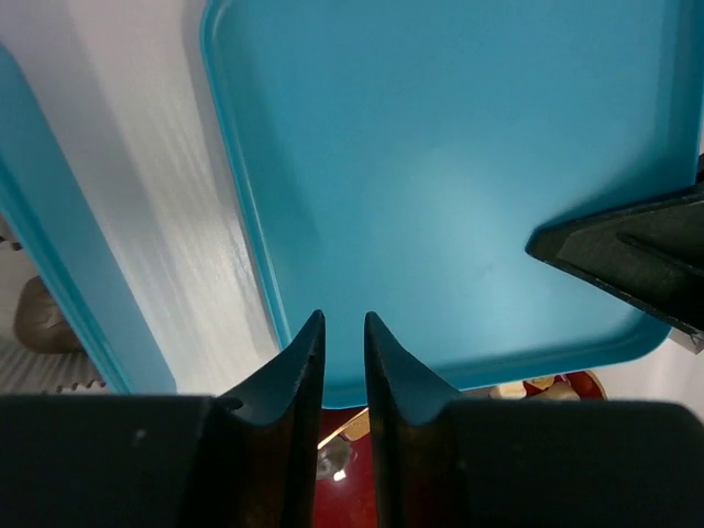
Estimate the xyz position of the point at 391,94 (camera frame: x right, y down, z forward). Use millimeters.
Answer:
(15, -66, 165)

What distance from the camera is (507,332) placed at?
23.2cm

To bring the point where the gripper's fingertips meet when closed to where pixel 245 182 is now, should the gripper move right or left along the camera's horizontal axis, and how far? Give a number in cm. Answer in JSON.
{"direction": "left", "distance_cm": 4.0}

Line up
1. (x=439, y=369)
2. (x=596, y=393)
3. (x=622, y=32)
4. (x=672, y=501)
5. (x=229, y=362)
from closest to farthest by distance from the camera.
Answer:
(x=672, y=501)
(x=622, y=32)
(x=229, y=362)
(x=439, y=369)
(x=596, y=393)

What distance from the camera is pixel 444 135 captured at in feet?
0.574

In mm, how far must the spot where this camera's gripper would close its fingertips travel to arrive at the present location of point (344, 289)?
58

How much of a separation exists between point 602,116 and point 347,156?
0.107 metres

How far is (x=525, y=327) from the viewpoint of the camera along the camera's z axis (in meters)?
0.231

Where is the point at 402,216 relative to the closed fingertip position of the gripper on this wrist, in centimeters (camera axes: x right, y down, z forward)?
(2.5, -4.0, 4.1)

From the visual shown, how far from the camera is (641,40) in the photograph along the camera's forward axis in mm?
165

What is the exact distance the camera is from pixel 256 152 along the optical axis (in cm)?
17.1

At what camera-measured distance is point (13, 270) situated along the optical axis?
0.472ft

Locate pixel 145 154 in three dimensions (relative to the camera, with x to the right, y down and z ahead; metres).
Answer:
(-0.079, -0.043, 0.164)

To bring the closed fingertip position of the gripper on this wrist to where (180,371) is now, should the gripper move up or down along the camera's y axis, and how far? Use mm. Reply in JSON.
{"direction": "down", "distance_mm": 33}

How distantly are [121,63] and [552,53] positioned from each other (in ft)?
0.520

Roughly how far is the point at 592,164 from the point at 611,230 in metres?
0.030

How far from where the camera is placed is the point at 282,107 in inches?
6.44

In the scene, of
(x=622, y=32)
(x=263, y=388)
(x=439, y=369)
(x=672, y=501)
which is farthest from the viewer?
(x=439, y=369)

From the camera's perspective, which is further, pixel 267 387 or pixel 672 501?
pixel 267 387

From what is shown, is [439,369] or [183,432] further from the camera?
[439,369]

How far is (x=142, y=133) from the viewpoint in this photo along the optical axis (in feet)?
0.526

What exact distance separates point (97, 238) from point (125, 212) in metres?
0.015

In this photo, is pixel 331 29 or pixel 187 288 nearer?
pixel 331 29

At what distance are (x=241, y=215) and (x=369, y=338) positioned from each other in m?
0.097

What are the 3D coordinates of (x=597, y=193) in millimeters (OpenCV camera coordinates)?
(110, -33, 192)

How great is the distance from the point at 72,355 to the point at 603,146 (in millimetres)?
234

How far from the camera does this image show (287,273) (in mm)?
199
